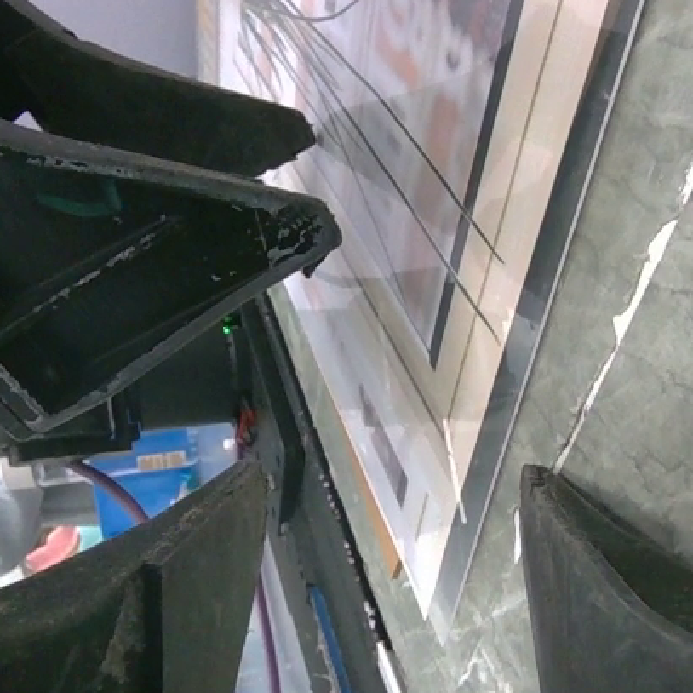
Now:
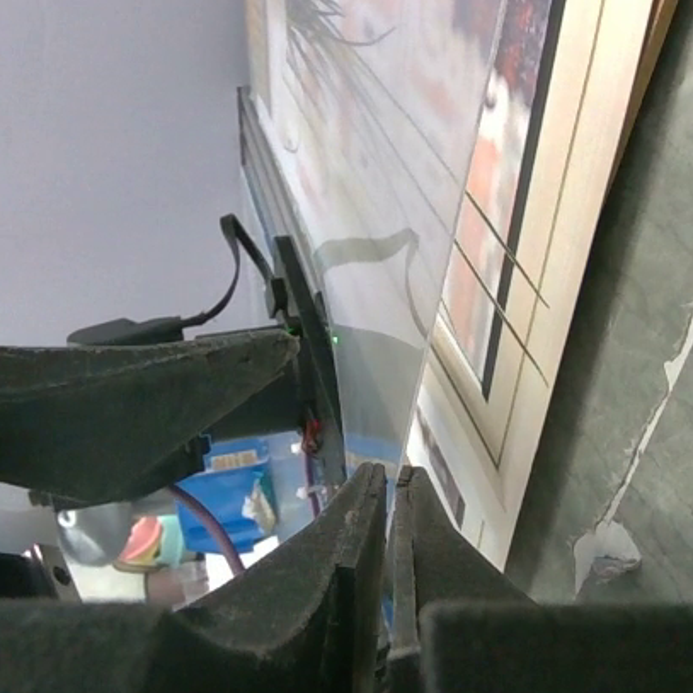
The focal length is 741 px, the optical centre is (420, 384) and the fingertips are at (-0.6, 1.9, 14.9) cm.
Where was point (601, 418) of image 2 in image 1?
[548, 379]
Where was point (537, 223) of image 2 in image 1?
[496, 178]
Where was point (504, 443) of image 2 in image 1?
[450, 412]
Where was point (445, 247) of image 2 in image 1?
[400, 216]
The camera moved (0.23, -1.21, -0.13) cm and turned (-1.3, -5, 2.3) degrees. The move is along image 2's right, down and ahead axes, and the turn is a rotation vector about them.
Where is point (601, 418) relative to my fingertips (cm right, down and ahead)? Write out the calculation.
In image 1: (548, 379)
Lens distortion: small
With the camera's turn undone = (548, 379) rotated by (1.3, 5, -2.3) degrees = (615, 355)
Disparity in y = 355 - 418 = -63 px
Pixels from centre = 355 - 384 = -29 px
Depth = (focal length × move down - pixels from centre × move ahead) / disparity = (741 × (-1.21) - (-29) × (-0.13)) / (-63) = (-896.61 - 3.77) / (-63) = -900.38 / (-63) = 14.3 cm
Right of the camera = (x - centre x) × depth / focal length = (601 - 420) × 14.3 / 741 = 3.5 cm
Down from the camera = (y - centre y) × depth / focal length = (418 - 384) × 14.3 / 741 = 0.7 cm
Offset = (right, down, depth) - fingertips = (3.5, 0.7, 14.3) - (-0.6, 1.9, 14.9) = (4.1, -1.2, -0.6) cm
Is that point where the fingertips would close? maybe
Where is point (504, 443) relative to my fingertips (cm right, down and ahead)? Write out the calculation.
In image 1: (450, 412)
Lens distortion: small
With the camera's turn undone = (450, 412) rotated by (1.3, 5, -2.3) degrees = (516, 393)
Disparity in y = 393 - 443 = -50 px
Pixels from centre = 393 - 384 = 9 px
Depth = (focal length × move down - pixels from centre × move ahead) / disparity = (741 × (-1.21) - 9 × (-0.13)) / (-50) = (-896.61 - (-1.17)) / (-50) = -895.44 / (-50) = 17.9 cm
Right of the camera = (x - centre x) × depth / focal length = (504 - 420) × 17.9 / 741 = 2.0 cm
Down from the camera = (y - centre y) × depth / focal length = (443 - 384) × 17.9 / 741 = 1.4 cm
Offset = (right, down, depth) - fingertips = (2.0, 1.4, 17.9) - (-0.6, 1.9, 14.9) = (2.6, -0.5, 3.0) cm
Is that point where the fingertips would close? no
